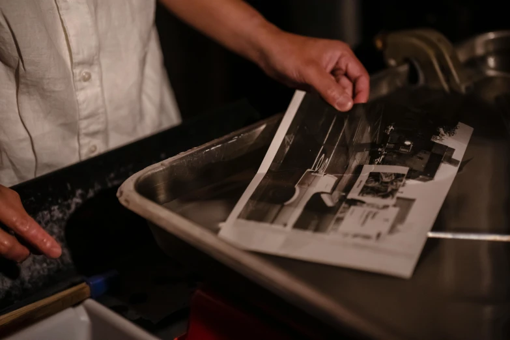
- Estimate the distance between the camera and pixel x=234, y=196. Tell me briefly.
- Close to 72.3 centimetres.
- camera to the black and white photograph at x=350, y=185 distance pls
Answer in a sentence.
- That's 71.5 centimetres.
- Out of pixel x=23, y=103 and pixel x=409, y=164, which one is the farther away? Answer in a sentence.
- Pixel x=23, y=103, it's more distant.
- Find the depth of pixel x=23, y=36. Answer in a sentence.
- It's 82.3 centimetres away.
